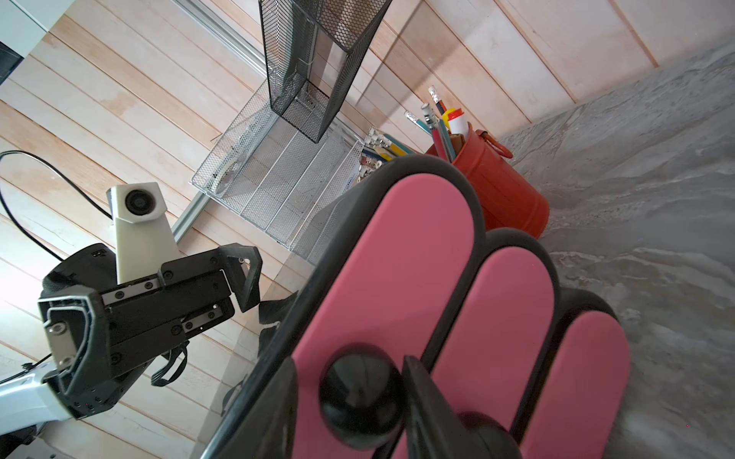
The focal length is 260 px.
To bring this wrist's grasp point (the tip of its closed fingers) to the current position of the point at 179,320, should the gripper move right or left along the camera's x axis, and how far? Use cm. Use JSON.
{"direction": "left", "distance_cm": 14.4}

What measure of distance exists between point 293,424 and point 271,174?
630mm

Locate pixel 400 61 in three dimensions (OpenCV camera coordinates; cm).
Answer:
(9.1, -29.2, 48.4)

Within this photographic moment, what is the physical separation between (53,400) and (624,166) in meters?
0.584

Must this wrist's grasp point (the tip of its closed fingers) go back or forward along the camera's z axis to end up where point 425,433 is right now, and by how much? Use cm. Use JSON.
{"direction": "back", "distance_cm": 2.7}

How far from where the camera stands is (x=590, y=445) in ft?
0.435

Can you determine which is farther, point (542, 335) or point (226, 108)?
point (226, 108)

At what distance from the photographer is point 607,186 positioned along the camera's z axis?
0.725 feet

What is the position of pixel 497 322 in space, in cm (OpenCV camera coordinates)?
(6.8, 4.2, 12.0)

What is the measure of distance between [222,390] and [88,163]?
0.647 meters

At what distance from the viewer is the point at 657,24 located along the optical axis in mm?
254

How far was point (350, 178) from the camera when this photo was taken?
71.0 centimetres

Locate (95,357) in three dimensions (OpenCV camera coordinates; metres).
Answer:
(-0.154, 0.073, 0.153)

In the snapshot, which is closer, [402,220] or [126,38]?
[402,220]

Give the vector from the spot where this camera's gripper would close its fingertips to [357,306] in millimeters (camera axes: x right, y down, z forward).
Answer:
(1, -21, 8)

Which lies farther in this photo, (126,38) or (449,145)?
(126,38)

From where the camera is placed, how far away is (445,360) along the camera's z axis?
11.3cm

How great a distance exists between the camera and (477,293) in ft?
0.386

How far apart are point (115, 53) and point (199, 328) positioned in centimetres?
83.8

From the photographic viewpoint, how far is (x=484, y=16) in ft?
1.123

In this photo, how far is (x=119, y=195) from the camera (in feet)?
0.700

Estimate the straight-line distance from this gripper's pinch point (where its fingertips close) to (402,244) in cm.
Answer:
5.0

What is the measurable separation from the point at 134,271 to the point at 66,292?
0.057 meters

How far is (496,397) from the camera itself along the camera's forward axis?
0.119 meters

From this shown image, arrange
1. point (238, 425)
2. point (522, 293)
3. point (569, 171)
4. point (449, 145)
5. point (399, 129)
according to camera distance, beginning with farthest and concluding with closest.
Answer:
point (399, 129) → point (569, 171) → point (449, 145) → point (522, 293) → point (238, 425)

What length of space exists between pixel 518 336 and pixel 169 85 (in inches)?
35.84

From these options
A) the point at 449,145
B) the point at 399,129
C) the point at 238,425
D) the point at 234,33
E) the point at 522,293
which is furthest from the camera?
the point at 234,33
